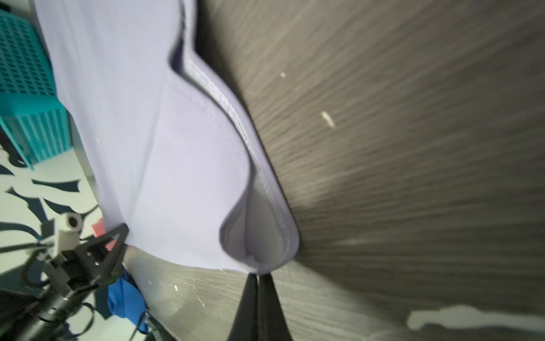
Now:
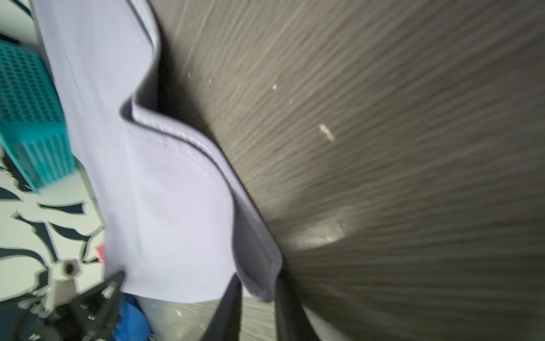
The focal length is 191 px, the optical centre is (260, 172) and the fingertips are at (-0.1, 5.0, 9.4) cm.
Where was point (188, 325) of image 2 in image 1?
[185, 298]
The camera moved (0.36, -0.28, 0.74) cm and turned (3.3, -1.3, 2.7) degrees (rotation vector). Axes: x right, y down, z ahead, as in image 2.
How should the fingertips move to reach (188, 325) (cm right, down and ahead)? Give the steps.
In image 1: (185, 298)
Lens distortion: small
Corrected for the turn = (185, 298) rotated by (-3.3, 1.3, -2.7) degrees = (193, 317)
Parallax in y = 317 − 325 = -8 px, too small to triangulate
Depth by eye ≈ 24.0 cm
Right of the camera ≈ -9.0 cm
Down from the camera ≈ 18.0 cm
Offset = (right, down, depth) − fingertips = (-9.0, 18.0, 24.0) − (-0.1, 5.0, 9.4) = (-8.9, 13.0, 14.6) cm
Would closing now pinch that exact spot? no
